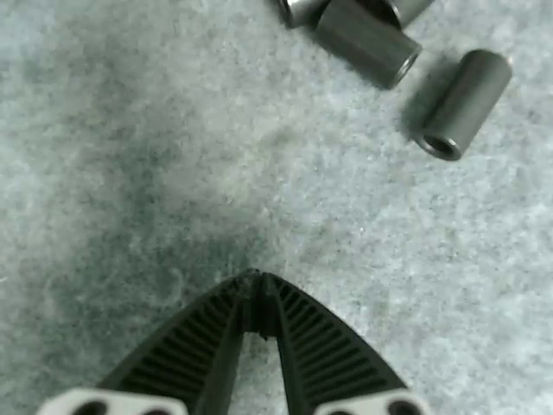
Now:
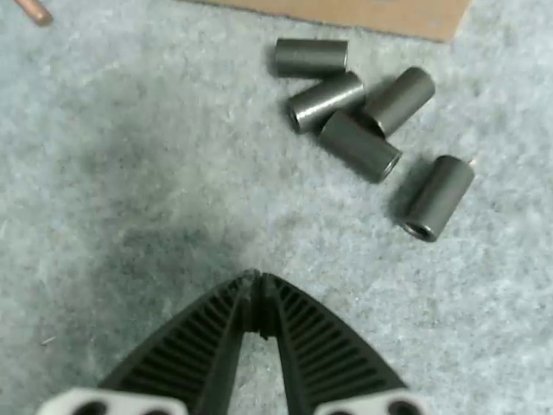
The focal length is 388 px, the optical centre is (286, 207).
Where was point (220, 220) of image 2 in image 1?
[195, 136]
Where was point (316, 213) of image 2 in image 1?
[313, 128]
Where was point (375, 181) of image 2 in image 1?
[386, 87]
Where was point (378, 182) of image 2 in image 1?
[389, 89]
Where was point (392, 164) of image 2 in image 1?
[409, 63]
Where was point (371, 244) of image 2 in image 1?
[379, 164]
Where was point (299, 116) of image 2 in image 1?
[291, 1]
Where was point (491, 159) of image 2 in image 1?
[531, 57]
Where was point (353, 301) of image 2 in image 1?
[357, 232]
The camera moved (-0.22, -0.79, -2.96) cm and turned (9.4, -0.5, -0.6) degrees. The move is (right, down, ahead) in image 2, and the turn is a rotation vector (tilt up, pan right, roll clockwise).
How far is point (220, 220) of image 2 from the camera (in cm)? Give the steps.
Same point in image 1: (195, 136)
Lens distortion: small
Without the rotation = (195, 136) rotated by (-9.4, 0.5, 0.6) degrees = (200, 200)
Parallax in x = 200 - 220 = -20 px
Pixels from centre = 200 - 286 = -86 px
Depth = (focal length · move right - pixels from centre · move ahead) / parallax = (388 · (-0.22) - (-86) · (-2.96)) / (-20) = (-85.36 - 254.56) / (-20) = -339.92 / (-20) = 17.0 cm
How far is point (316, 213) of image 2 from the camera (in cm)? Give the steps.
Same point in image 1: (313, 128)
Lens distortion: small
Without the rotation = (313, 128) rotated by (-9.4, 0.5, 0.6) degrees = (316, 193)
Parallax in y = 193 - 213 = -20 px
Pixels from centre = 193 - 207 = -14 px
Depth = (focal length · move down - pixels from centre · move ahead) / parallax = (388 · (-0.79) - (-14) · (-2.96)) / (-20) = (-306.52 - 41.44) / (-20) = -347.96 / (-20) = 17.4 cm
